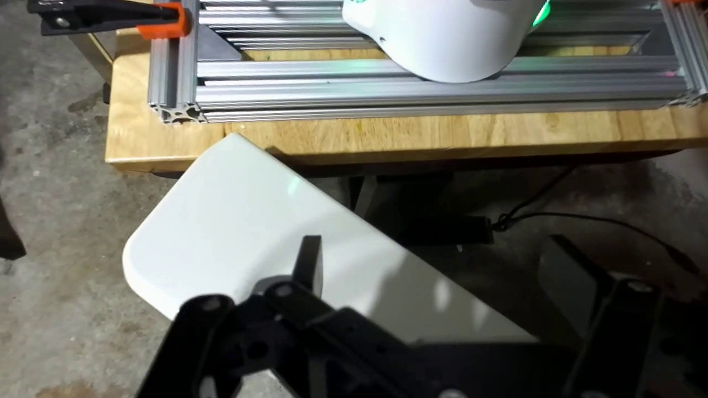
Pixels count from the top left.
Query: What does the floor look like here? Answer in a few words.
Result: Bare, stained grey concrete
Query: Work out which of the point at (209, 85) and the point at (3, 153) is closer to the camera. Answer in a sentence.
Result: It's the point at (209, 85).
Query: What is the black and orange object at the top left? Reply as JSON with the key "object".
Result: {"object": "clamp"}
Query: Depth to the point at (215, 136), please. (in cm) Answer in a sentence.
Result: The depth is 36.4 centimeters.
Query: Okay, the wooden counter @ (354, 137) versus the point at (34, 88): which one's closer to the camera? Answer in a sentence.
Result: The wooden counter @ (354, 137) is in front.
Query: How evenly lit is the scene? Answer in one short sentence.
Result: The lighting is uneven, with bright areas and deep shadows at the lower right.
